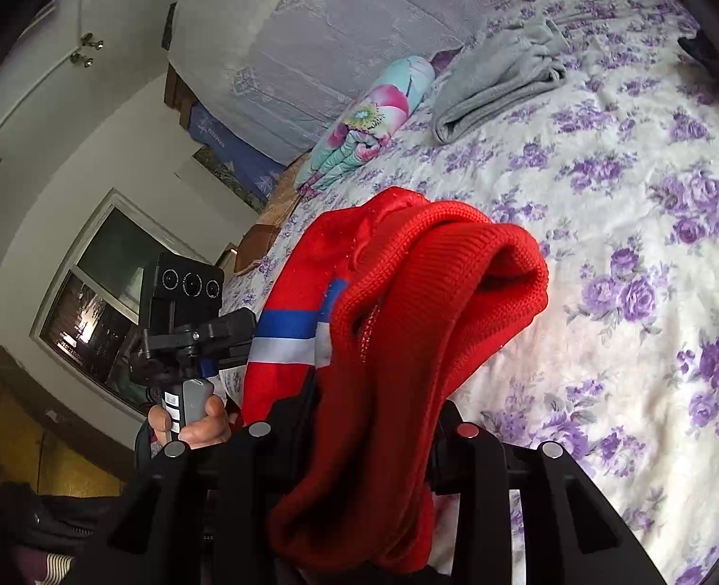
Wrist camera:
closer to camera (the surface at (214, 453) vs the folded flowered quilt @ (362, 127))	The surface at (214, 453).
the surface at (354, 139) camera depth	606 millimetres.
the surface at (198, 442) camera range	195 millimetres.
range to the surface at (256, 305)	624 millimetres.
